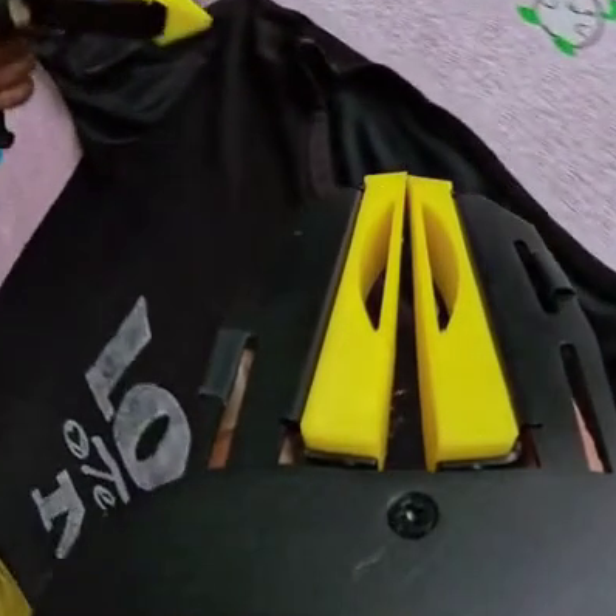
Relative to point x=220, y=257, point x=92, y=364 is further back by 6.3 cm.
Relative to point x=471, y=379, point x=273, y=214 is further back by 20.4 cm.
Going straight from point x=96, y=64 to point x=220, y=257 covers 25.4 cm.
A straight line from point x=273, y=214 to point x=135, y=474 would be 23.0 cm long.
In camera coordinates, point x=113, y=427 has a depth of 34.4 cm.
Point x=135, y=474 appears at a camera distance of 33.1 cm.
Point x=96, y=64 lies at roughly 36.0 cm from the camera.
